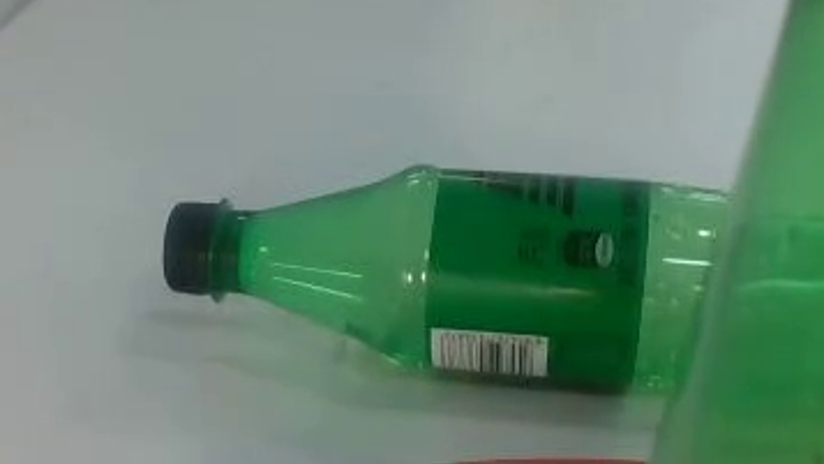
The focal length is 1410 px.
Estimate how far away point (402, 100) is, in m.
0.613
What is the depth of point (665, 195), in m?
0.400
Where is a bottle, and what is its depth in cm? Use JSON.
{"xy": [559, 280], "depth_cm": 38.7}
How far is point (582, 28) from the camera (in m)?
0.681
